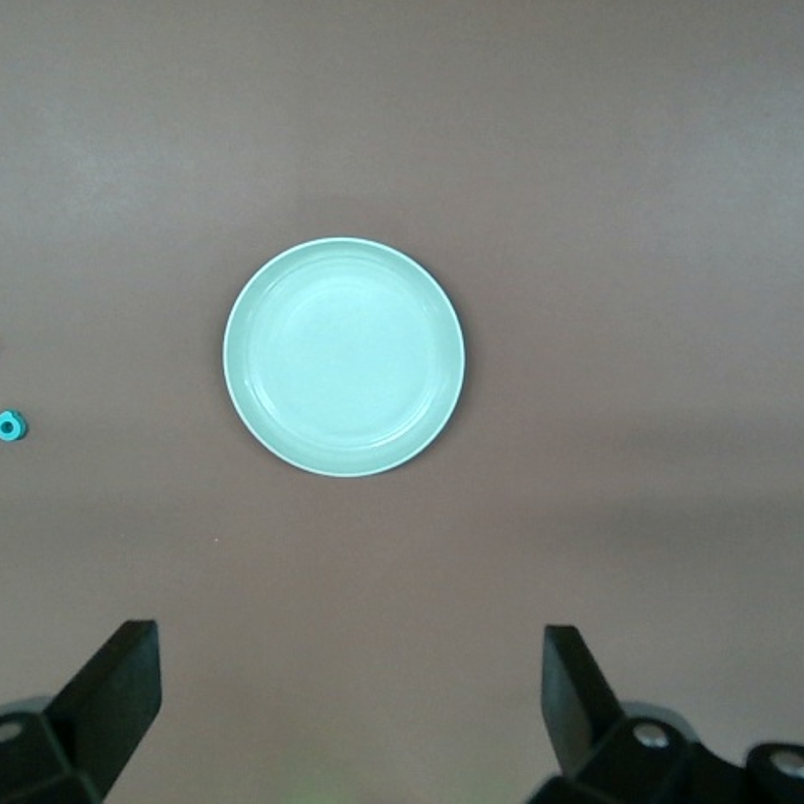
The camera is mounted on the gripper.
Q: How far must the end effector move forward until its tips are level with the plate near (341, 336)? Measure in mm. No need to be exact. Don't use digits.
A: Four hundred one millimetres
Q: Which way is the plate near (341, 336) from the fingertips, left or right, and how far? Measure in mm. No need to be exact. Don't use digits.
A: Thirty-five millimetres to the left
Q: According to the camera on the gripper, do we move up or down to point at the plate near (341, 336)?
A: Up
